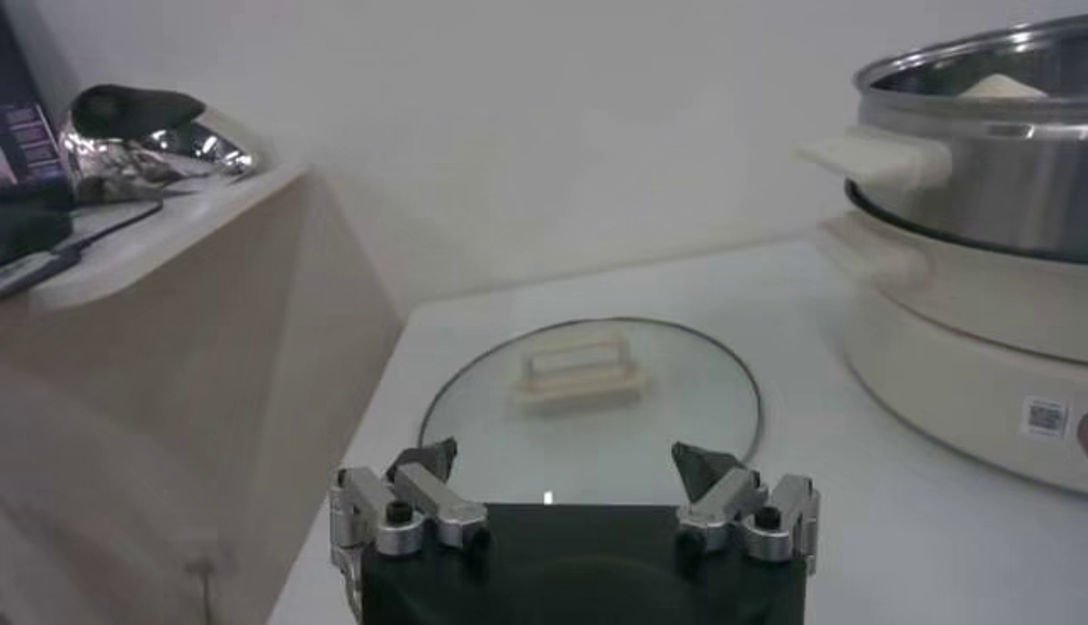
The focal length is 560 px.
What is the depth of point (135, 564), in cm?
96.2
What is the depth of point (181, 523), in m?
0.91
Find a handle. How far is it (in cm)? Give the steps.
Location: (886, 158)
Edges: (808, 144), (949, 173)
Apparent span = sqrt((949 - 808)^2 + (173 - 144)^2) = 144 px
Real span: about 7.9 cm
Depth = focal length * real span / apparent span = 560 * 7.9 / 144 = 30.7 cm
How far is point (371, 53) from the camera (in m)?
0.59
